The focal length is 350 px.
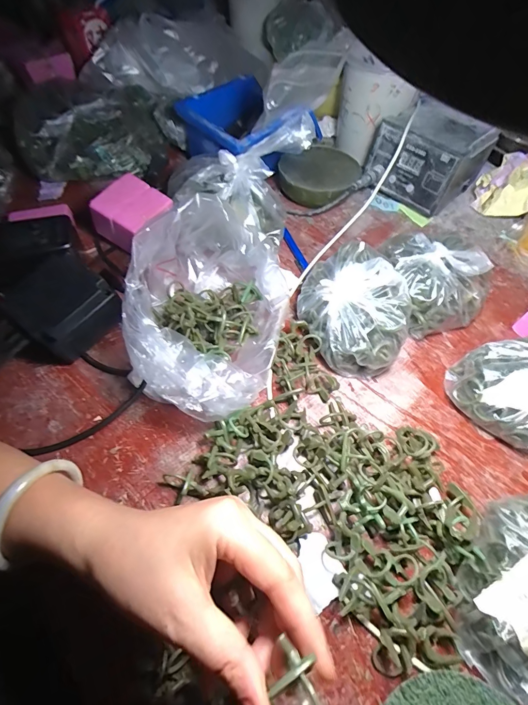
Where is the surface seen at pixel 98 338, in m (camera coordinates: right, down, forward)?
(-0.171, -0.014, 0.357)

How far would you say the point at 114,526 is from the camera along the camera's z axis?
19.8 cm

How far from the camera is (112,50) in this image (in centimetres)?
54.1

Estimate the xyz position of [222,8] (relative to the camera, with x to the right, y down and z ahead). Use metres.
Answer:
(-0.073, -0.608, 0.612)

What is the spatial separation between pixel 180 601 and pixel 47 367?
26.2 cm

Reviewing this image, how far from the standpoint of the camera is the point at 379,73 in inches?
17.05

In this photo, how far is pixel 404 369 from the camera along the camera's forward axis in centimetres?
35.7

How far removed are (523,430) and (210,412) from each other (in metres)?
0.265

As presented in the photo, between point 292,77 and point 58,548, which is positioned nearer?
point 58,548

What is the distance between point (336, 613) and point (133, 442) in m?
0.206

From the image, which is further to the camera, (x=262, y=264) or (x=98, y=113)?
(x=98, y=113)

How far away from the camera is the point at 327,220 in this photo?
477 millimetres

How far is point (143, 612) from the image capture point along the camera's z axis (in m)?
0.169

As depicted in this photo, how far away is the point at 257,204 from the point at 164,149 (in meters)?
0.222

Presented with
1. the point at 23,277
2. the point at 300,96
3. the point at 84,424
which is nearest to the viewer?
the point at 84,424

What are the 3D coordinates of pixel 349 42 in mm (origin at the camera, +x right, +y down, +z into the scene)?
(103, -370, 414)

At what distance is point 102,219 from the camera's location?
0.387m

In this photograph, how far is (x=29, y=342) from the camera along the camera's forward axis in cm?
30.6

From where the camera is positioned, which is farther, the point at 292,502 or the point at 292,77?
the point at 292,77

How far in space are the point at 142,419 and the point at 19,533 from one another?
0.416 ft

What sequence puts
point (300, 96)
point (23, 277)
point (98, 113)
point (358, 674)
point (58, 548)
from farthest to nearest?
1. point (98, 113)
2. point (300, 96)
3. point (23, 277)
4. point (358, 674)
5. point (58, 548)

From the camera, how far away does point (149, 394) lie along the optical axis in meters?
0.322

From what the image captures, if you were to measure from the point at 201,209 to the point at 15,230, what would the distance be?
8.65 inches
